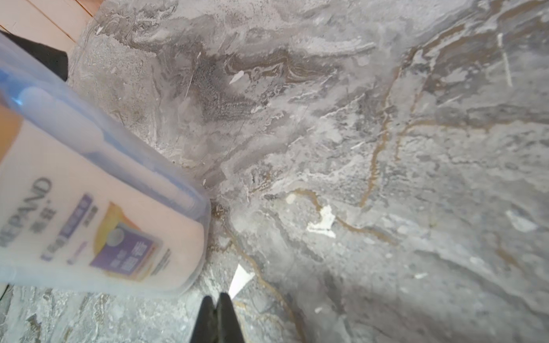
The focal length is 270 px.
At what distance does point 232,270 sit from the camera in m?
0.14

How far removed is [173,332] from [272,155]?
4.04 inches

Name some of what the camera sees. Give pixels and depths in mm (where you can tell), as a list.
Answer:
- blue toothbrush-like stick [99, 147]
- white bottle [83, 220]: 77 mm

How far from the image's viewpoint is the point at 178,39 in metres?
0.26

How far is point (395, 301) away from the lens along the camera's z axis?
0.11 meters

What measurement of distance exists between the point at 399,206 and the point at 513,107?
5.3 cm

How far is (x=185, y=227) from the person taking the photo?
0.12 m

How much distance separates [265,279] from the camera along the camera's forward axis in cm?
12.7

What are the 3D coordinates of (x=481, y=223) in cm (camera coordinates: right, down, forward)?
(6.8, 1.6, 11.0)

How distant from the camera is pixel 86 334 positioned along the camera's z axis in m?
0.15

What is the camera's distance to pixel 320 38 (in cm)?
17.6

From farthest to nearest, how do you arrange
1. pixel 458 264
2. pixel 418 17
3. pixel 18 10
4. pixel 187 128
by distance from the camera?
pixel 18 10 → pixel 187 128 → pixel 418 17 → pixel 458 264

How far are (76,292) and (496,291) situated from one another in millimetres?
230

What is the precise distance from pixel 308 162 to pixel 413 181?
0.04 meters

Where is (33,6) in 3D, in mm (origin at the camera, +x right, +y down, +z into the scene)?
(-470, -304, 420)

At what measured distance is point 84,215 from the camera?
7.6 centimetres

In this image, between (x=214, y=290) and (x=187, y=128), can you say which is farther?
(x=187, y=128)

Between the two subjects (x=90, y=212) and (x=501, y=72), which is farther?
(x=501, y=72)
